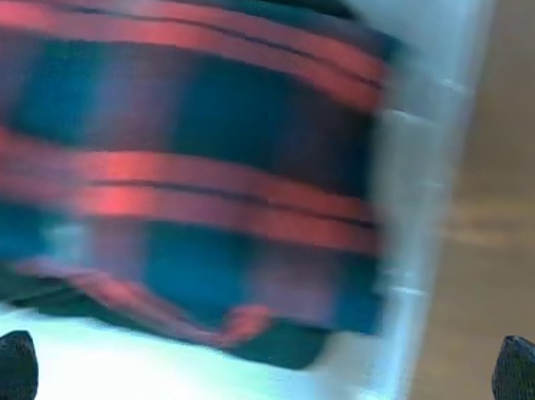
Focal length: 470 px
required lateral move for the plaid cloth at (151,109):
left
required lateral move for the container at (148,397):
left
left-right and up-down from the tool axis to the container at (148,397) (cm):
left by 8.7, down by 20.3
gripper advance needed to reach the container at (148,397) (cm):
17.9
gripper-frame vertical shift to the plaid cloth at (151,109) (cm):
up by 2.1
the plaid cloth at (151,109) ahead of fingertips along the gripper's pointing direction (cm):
13.8
